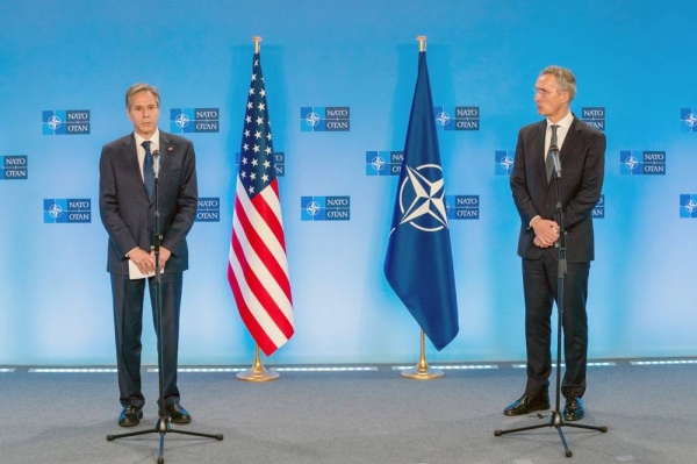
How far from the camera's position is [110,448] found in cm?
445

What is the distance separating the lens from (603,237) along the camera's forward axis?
666 cm

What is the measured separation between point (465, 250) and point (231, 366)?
75.8 inches

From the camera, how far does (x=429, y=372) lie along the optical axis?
625 cm

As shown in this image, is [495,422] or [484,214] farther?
[484,214]

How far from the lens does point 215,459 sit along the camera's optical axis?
4.27 m

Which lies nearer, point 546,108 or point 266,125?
point 546,108

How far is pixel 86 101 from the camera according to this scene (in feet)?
21.2

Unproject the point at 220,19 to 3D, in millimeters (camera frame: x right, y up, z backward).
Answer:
(-932, 1544, -6469)

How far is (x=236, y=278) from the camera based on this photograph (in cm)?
614

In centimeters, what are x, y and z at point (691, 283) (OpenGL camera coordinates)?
(260, -39, -675)

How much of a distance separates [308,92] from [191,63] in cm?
88

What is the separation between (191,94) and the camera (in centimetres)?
648

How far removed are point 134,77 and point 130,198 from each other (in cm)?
193

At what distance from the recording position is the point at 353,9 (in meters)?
6.52

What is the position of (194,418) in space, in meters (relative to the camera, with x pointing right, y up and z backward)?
(-0.88, -1.06, -5.07)

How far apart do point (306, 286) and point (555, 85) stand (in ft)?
8.52

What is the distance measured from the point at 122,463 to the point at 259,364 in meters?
2.11

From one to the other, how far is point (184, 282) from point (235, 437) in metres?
2.09

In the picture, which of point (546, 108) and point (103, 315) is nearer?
point (546, 108)

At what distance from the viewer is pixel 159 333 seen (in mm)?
4562
